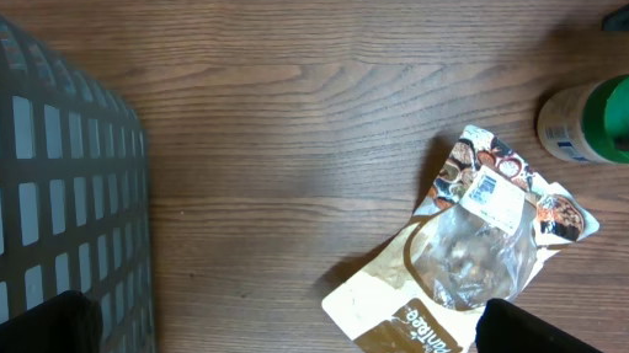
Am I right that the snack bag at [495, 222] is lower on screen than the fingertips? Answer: no
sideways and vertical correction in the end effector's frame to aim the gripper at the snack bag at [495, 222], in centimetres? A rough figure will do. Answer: right: 17 centimeters, then down: 11 centimeters
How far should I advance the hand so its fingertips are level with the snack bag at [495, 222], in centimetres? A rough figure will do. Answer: 20 centimeters
